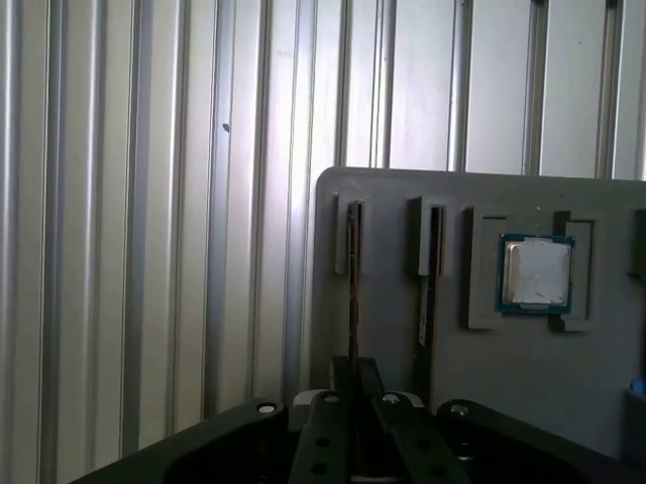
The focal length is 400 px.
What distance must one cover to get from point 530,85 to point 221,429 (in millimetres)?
211

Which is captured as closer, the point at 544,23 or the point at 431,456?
the point at 431,456

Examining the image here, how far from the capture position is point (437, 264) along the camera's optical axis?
17.1 cm

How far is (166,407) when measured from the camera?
199mm

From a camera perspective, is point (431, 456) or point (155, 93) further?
point (155, 93)

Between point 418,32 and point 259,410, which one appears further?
point 418,32

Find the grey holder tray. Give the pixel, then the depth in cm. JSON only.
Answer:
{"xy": [486, 384], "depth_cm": 19.8}

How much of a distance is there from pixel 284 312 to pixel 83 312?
0.099 metres

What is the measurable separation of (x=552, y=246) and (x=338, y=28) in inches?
5.82

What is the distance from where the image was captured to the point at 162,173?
195 mm

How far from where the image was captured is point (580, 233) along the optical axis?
188mm

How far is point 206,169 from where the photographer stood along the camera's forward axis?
7.73 inches

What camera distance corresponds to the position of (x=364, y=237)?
0.191 meters

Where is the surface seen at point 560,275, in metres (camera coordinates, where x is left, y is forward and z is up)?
(-0.111, 0.186, -0.014)

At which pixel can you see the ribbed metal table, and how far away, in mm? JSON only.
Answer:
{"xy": [151, 202], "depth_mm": 196}

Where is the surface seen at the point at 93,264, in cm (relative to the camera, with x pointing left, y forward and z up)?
(11.4, 19.5, -0.9)

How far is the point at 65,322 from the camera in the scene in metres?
0.195

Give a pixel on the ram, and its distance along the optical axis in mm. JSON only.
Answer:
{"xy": [353, 291], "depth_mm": 186}

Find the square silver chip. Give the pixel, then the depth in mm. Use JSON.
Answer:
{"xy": [535, 273], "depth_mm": 185}

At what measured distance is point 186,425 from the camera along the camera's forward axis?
7.86 inches

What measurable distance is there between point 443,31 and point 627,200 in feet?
0.411
